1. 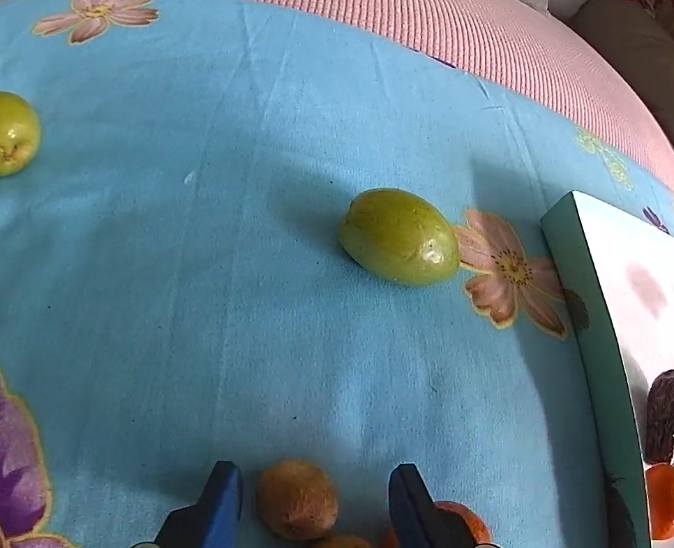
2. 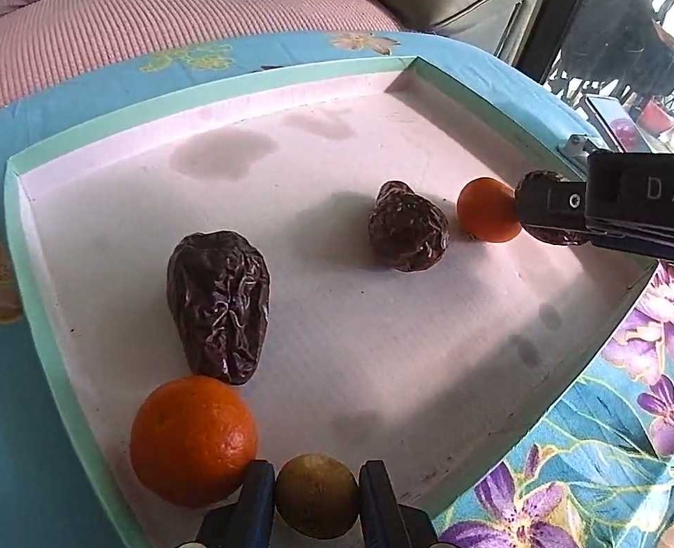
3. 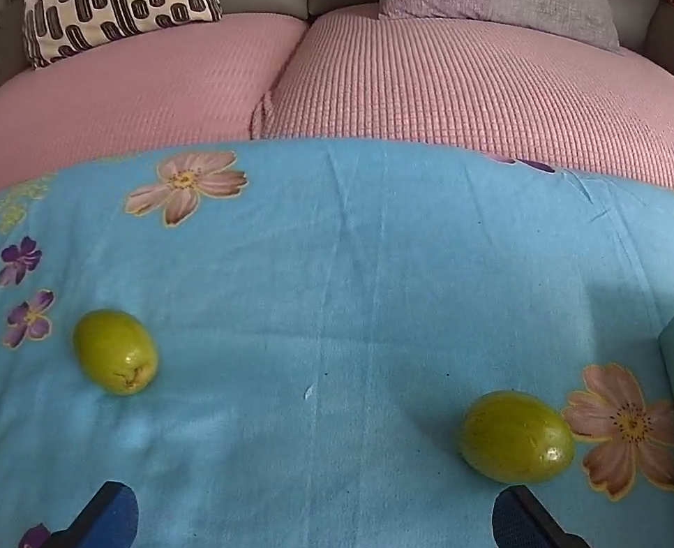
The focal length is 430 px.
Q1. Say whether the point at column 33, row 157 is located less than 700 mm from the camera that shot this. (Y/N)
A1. Y

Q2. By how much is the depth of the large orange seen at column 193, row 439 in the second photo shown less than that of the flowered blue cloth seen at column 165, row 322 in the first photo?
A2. 38 mm

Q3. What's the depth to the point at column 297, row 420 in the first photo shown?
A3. around 136 mm

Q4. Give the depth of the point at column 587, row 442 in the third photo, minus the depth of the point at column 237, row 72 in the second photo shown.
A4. -138 mm

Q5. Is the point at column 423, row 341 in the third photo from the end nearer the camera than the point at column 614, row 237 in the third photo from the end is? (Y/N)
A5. Y

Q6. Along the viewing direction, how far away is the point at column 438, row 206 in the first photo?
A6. around 220 mm

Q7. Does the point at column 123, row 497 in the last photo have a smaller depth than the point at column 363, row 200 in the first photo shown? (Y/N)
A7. Y

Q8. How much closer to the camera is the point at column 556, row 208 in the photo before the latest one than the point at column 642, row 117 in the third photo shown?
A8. 230 mm

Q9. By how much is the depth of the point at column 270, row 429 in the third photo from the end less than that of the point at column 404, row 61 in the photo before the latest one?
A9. 173 mm

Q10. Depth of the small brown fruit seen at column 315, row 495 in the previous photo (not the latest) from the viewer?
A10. around 99 mm

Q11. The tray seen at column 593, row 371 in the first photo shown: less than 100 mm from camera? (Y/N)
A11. N

